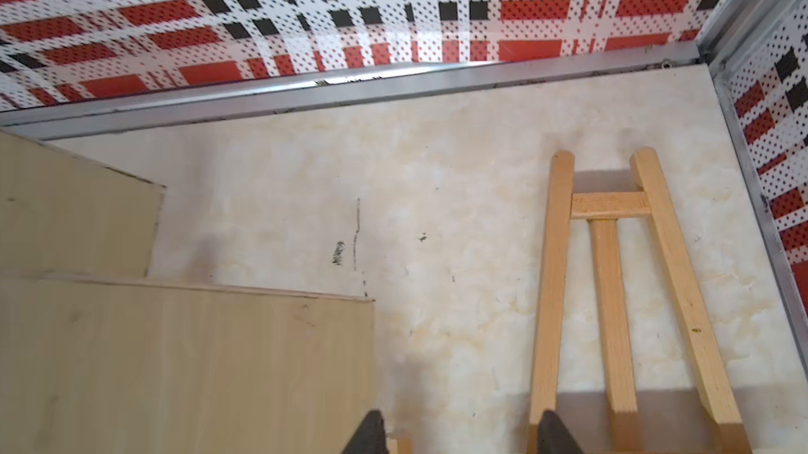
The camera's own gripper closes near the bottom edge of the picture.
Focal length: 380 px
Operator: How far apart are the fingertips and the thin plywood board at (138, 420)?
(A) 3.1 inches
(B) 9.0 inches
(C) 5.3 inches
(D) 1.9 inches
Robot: C
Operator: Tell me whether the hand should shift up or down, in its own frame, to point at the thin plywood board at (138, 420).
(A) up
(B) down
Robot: B
